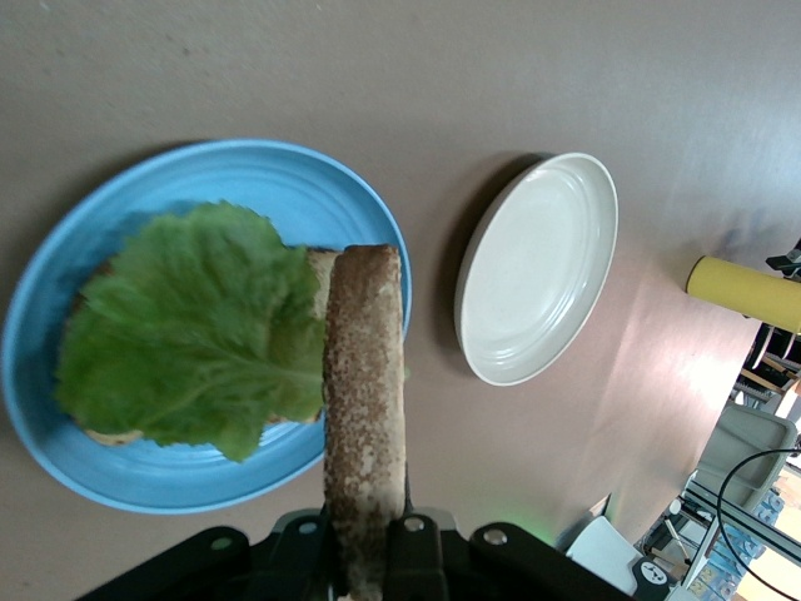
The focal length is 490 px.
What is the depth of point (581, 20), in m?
0.351
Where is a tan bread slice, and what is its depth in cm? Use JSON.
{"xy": [363, 359], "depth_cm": 11.8}
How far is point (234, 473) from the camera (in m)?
0.279
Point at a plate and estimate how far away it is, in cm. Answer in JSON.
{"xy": [541, 249], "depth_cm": 42.0}
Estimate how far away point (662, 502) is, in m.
1.233
